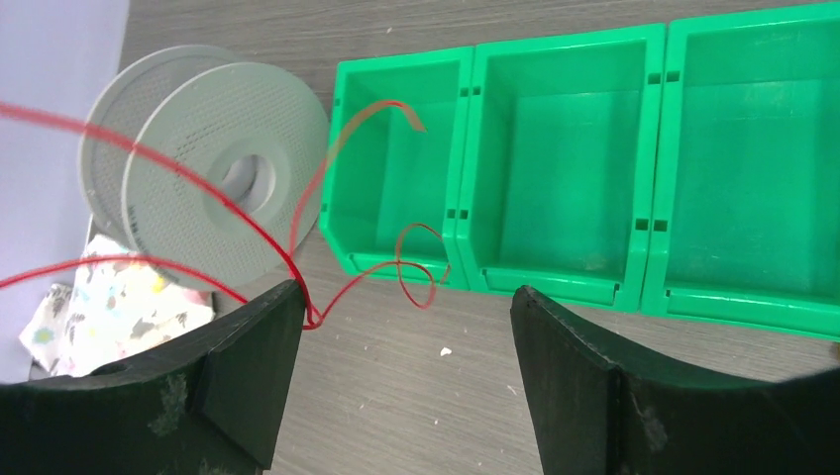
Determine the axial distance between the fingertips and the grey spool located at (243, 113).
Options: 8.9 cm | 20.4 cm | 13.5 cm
20.4 cm
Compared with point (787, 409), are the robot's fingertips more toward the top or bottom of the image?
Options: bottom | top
top
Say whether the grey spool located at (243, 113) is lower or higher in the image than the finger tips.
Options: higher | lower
higher
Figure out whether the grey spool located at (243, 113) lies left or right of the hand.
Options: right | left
left
